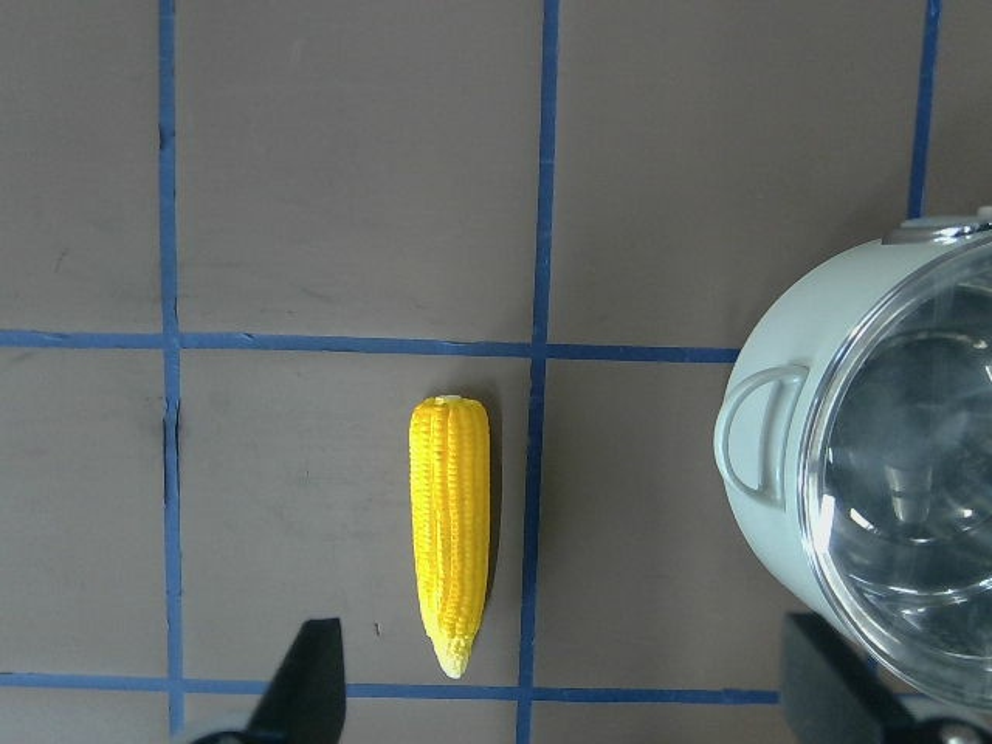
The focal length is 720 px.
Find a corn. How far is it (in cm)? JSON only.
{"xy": [450, 425], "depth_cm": 42.9}
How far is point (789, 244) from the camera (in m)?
0.466
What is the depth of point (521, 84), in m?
0.453
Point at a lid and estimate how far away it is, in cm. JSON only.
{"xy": [896, 437], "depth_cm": 43.4}
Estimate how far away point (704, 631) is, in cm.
49.3
